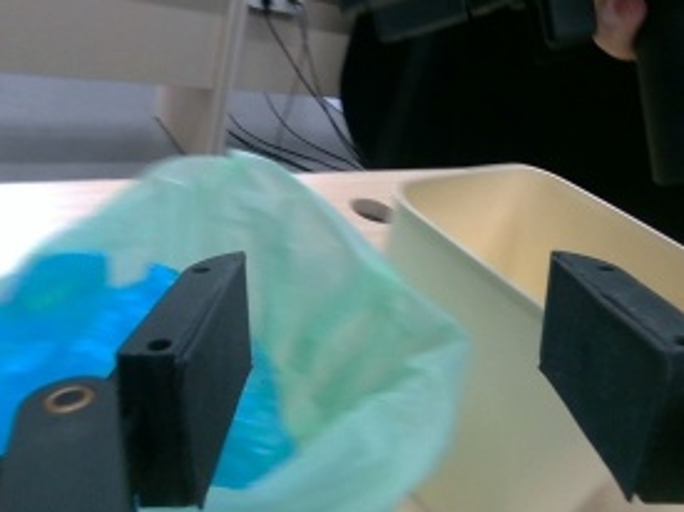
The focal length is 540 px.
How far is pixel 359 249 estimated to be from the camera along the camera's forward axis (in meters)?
0.21

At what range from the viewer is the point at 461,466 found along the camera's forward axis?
0.26 metres

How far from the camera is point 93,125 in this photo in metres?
2.04

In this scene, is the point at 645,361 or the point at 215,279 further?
the point at 215,279

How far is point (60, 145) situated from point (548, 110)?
1549mm

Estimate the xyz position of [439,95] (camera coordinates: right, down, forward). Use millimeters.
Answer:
(266, -438, 1465)

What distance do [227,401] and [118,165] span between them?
1908 millimetres

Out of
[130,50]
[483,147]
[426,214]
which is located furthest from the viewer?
[130,50]

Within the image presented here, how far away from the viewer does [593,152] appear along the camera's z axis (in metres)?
1.14

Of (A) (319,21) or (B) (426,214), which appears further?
(A) (319,21)

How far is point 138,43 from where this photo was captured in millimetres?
1517

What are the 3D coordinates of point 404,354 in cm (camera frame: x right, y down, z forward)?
(2.4, 3.7, 20.3)

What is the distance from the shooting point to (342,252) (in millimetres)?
215

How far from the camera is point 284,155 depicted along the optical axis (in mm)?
2224

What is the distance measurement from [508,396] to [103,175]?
175.6 cm

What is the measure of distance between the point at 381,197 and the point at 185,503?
53.9 cm

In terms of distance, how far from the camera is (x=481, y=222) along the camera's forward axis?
1.146ft

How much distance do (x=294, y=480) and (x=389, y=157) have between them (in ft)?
5.15

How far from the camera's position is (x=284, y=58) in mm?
1754

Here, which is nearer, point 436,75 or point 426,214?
point 426,214

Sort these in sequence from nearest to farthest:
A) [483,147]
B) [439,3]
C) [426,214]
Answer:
[439,3] < [426,214] < [483,147]

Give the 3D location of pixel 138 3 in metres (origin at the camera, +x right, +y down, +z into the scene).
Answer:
(-0.549, -0.681, 1.456)
